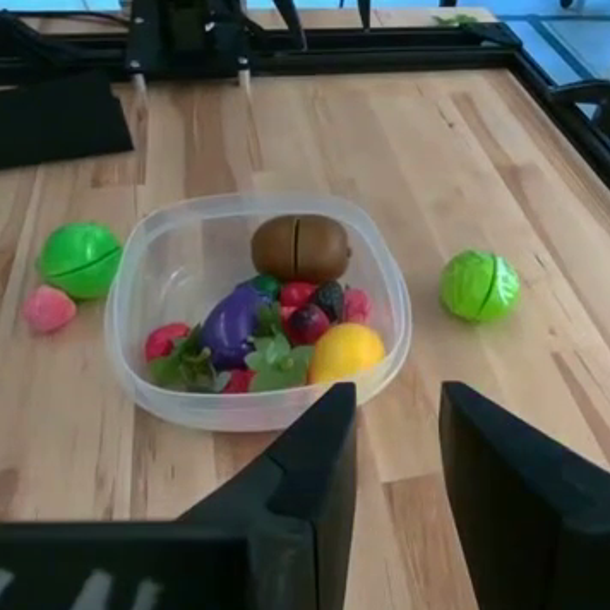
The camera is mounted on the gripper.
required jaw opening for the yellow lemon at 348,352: 4.1 cm
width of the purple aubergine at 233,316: 2.9 cm
